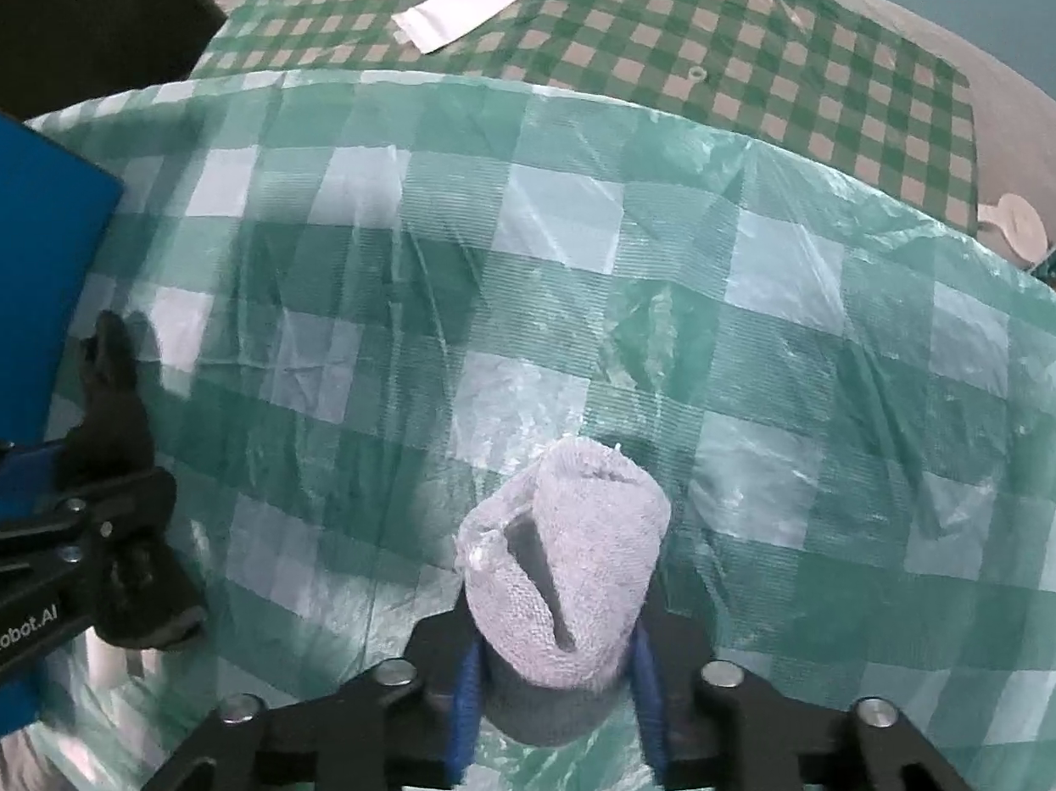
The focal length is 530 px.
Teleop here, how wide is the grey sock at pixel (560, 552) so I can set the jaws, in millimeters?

Width-wise, the grey sock at pixel (560, 552) comes in at 36mm.

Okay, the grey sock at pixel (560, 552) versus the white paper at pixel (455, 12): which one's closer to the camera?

Between the grey sock at pixel (560, 552) and the white paper at pixel (455, 12), the one more in the foreground is the grey sock.

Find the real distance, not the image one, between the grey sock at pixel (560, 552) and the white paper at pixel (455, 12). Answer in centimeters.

Going straight from the grey sock at pixel (560, 552) to the white paper at pixel (455, 12) covers 72.1cm.

